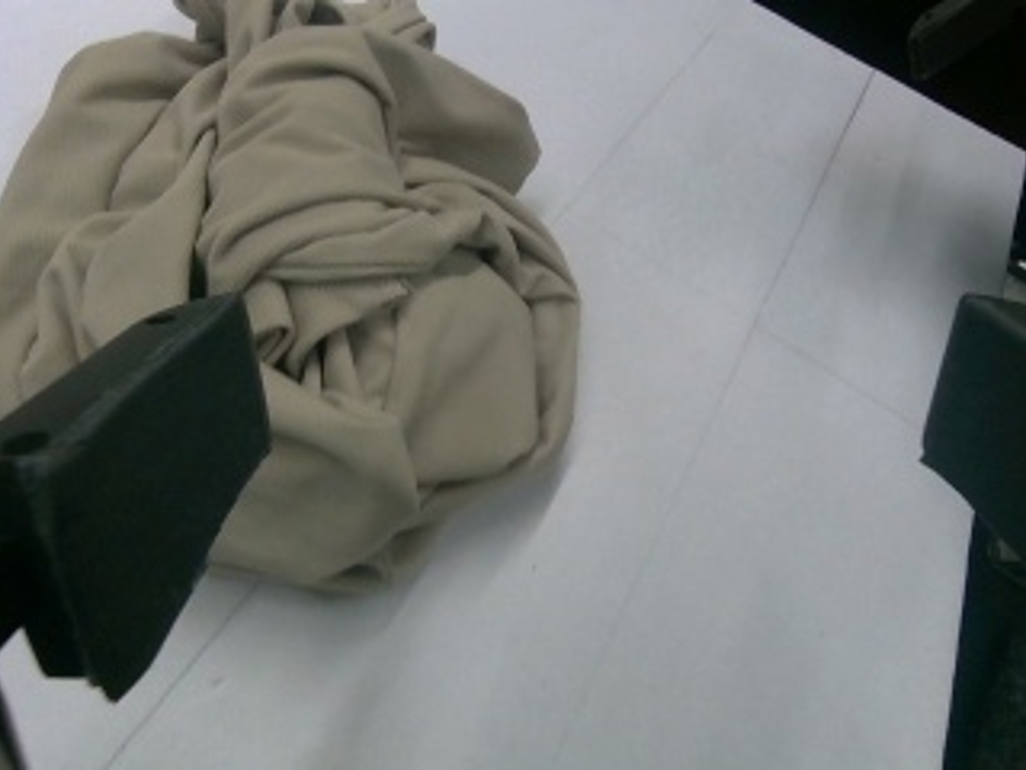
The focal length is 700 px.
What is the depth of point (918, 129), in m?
0.404
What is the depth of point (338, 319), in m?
0.164
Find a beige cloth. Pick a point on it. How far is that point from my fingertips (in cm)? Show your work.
Where the fingertips would meet: at (585, 355), depth ~ 10.8 cm
Beige cloth: at (283, 162), depth ~ 17.2 cm
Forward = object depth - fingertip depth = 17.2 - 10.8 = 6.4 cm
Right of the fingertips ~ -7.2 cm
Down from the fingertips ~ -5.1 cm
Total distance = sqrt(forward**2 + right**2 + down**2) = sqrt(6.4**2 + (-7.2)**2 + (-5.1)**2) = 10.9 cm
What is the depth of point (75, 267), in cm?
18.1
